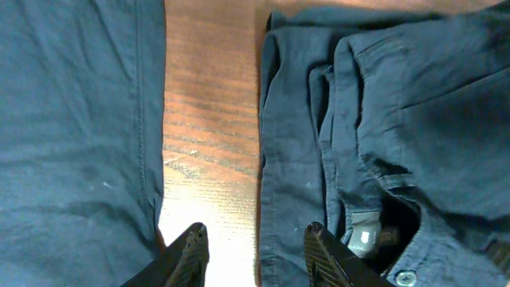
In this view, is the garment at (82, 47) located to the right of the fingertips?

No.

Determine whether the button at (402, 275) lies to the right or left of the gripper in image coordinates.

Right.

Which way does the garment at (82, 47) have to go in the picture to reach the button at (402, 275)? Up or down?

Down.

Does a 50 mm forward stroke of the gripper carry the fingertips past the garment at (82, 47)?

No.

